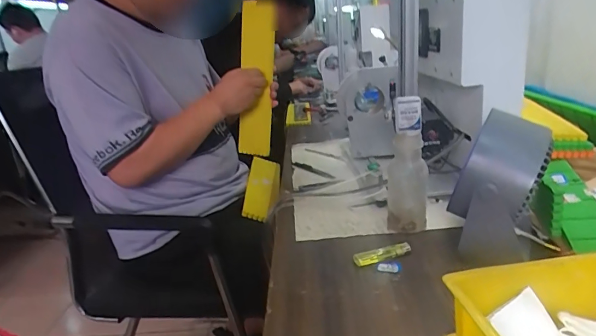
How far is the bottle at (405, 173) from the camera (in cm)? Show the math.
Opposite edges: (407, 96), (407, 233)
Real size ≈ 19.9 cm
Size in pixels = 233 − 96 = 137 px
Focal length ≈ 430 px
Distance = focal length × real size ÷ size in pixels = 430 × 19.9 ÷ 137 = 62.5 cm
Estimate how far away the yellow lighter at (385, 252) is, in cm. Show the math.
Opposite edges: (353, 261), (410, 247)
Real size ≈ 7.9 cm
Size in pixels = √((410 − 353)² + (261 − 247)²) = 59 px
Distance = focal length × real size ÷ size in pixels = 430 × 7.9 ÷ 59 = 57.6 cm
